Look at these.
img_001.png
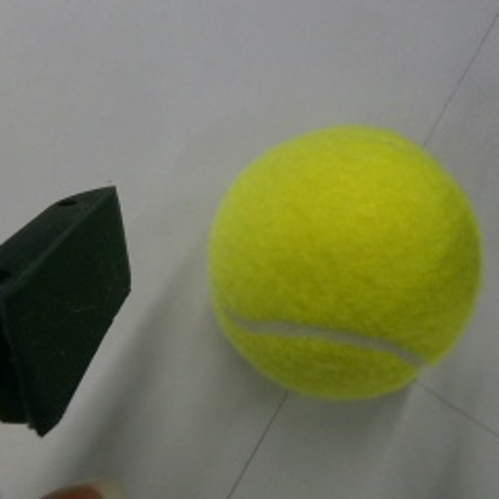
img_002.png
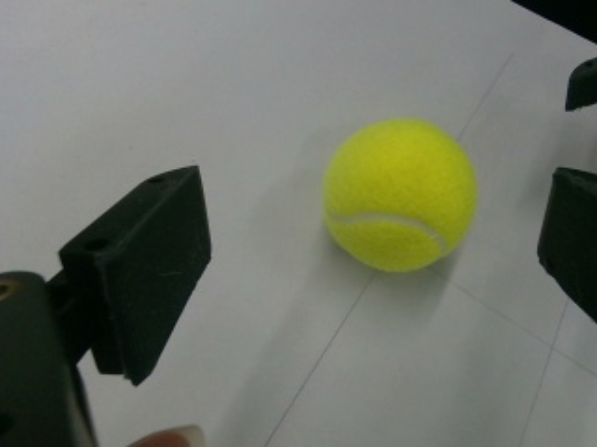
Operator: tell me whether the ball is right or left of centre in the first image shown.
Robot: Right.
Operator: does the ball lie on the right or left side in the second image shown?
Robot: Right.
